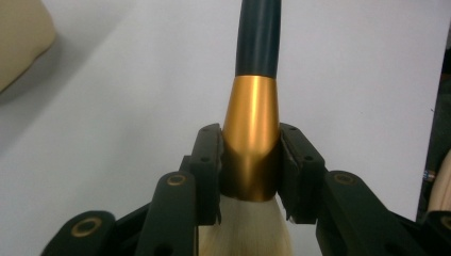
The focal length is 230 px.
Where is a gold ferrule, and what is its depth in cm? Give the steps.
Position in the image: (251, 133)
Edge pixels: (248, 199), (254, 76)
Size in pixels = sqrt((254 - 248)^2 + (199 - 76)^2) = 123 px
Real size: about 3.9 cm
Distance from the camera = focal length * real size / size in pixels = 230 * 3.9 / 123 = 7.3 cm
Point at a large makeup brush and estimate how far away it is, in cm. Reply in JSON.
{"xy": [249, 234], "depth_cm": 6.8}
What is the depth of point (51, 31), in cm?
15.7
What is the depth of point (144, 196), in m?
0.144
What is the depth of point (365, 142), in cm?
19.0
